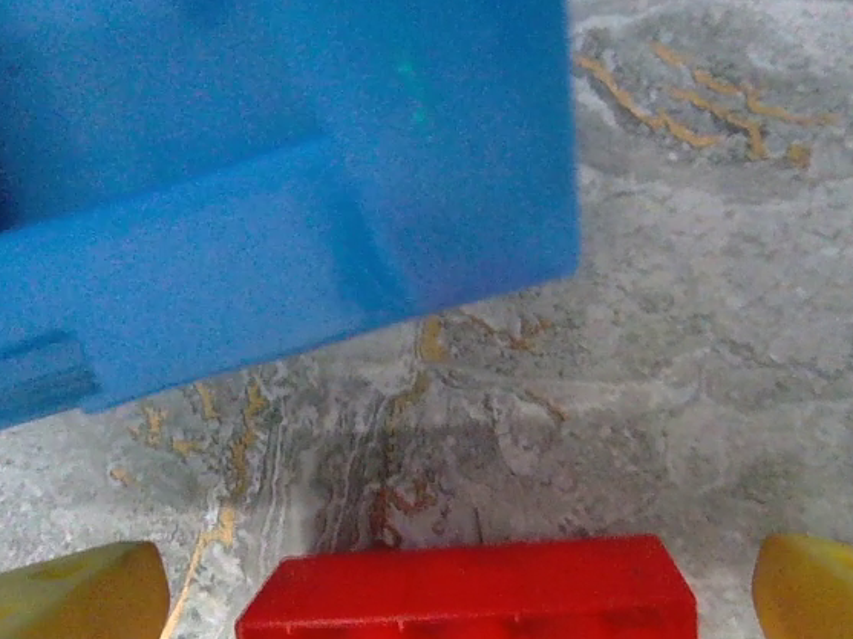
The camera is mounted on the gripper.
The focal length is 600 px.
the glossy red rectangular brick at (469, 618) depth = 8 centimetres.
